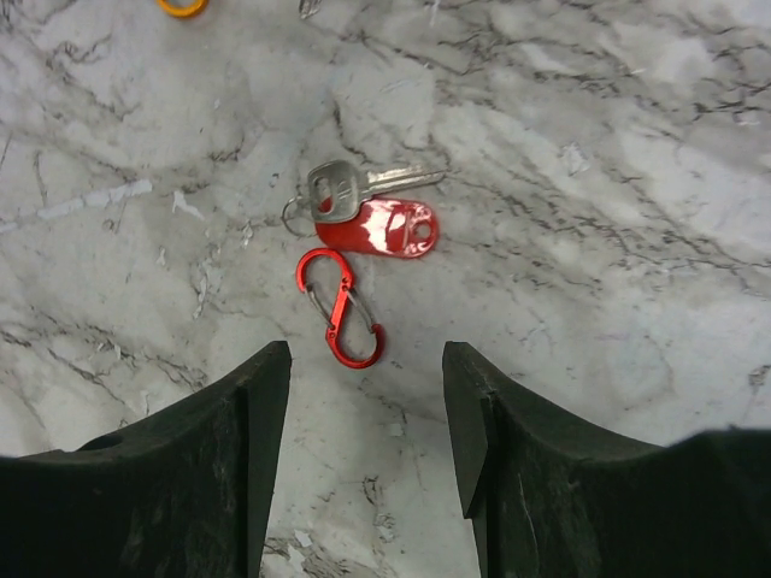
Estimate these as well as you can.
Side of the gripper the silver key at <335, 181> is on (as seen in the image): left
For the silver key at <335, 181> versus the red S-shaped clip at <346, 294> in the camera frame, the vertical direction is up.
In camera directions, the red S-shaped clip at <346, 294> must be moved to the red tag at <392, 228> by 1.8 cm right, 2.5 cm up and 0.6 cm back.
